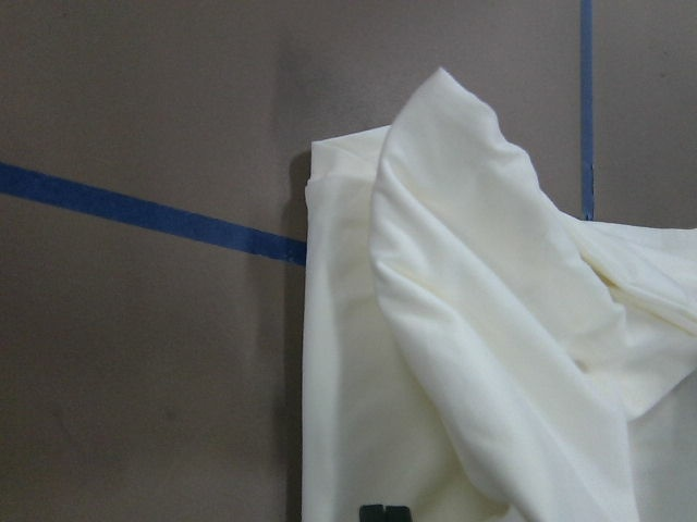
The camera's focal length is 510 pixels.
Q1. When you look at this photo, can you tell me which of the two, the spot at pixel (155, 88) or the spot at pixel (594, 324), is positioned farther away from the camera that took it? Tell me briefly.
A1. The spot at pixel (594, 324) is further away.

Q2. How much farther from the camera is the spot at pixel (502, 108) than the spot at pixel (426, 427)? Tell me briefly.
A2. Roughly 7.3cm farther from the camera.

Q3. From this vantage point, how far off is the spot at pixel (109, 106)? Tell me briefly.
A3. Close to 18.1cm.

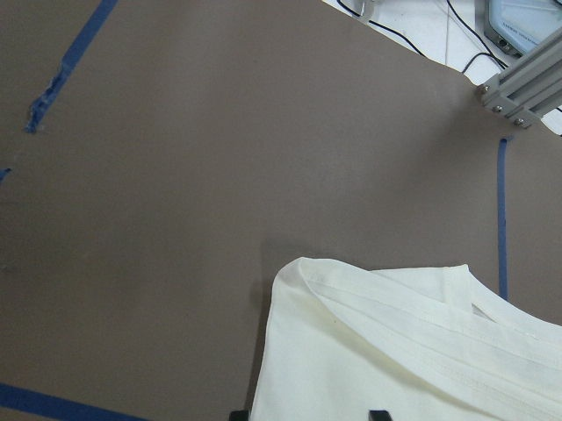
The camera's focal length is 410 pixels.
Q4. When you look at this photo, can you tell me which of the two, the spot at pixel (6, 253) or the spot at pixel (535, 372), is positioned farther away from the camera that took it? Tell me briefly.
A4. The spot at pixel (535, 372) is further away.

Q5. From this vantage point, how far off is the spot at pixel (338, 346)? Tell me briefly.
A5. Close to 28.5cm.

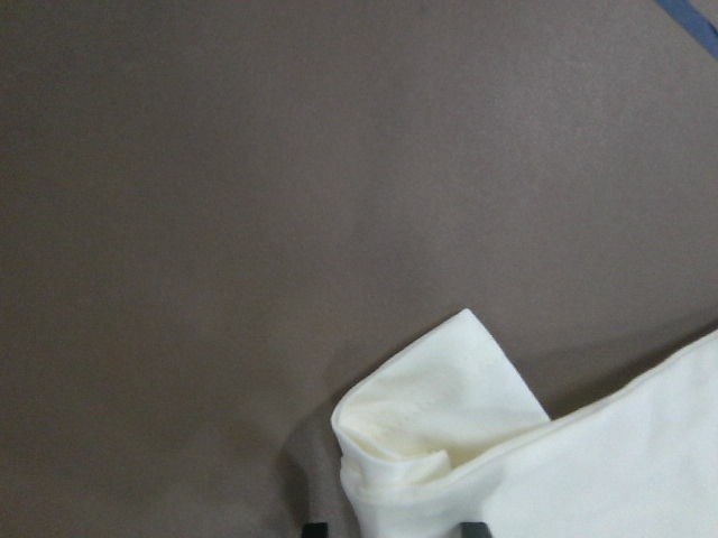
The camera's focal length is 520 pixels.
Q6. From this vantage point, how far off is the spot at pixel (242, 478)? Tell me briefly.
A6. Close to 16.0cm.

